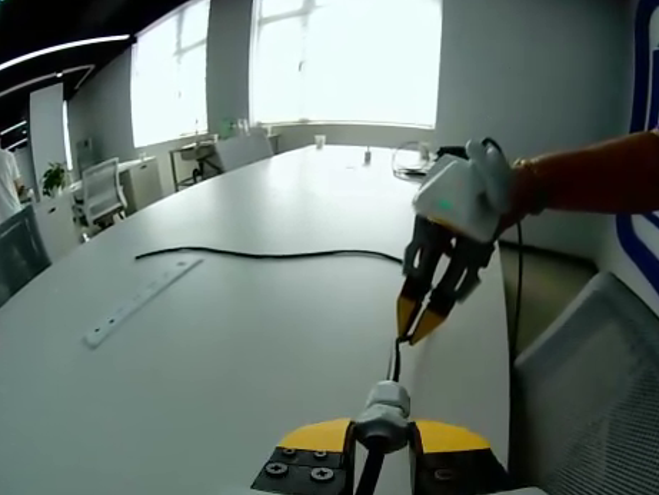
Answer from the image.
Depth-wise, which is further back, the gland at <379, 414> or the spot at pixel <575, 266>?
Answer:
spot at pixel <575, 266>
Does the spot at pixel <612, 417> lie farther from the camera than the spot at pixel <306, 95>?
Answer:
No
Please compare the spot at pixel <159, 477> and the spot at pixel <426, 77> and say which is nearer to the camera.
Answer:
spot at pixel <159, 477>
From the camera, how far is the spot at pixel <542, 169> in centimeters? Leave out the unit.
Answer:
24.7
